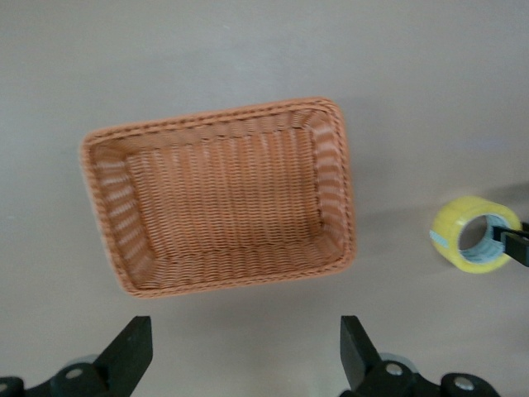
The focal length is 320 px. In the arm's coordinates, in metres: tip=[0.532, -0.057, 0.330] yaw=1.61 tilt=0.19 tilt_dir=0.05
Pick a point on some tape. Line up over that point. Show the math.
Tape: pixel (450, 238)
Where the gripper would land: (259, 182)
Error right in the picture ≈ 0.281 m
Error up in the picture ≈ -0.083 m
Picture right, in the arm's axes = (cos(yaw), sin(yaw)) = (cos(1.61), sin(1.61)) = (-0.039, 0.999)
Picture up, in the arm's axes = (-sin(yaw), cos(yaw)) = (-0.999, -0.039)
Move = error right × picture right + error up × picture up = 0.281 × (-0.039, 0.999) + (-0.083) × (-0.999, -0.039) = (0.072, 0.284) m
Goal = tip + move = (0.532, -0.057) + (0.072, 0.284) = (0.604, 0.227) m
Length of the move = √(0.072² + 0.284²) = 0.293 m
Lined up to begin with (within 0.02 m)? 0.293 ≥ 0.02, so no
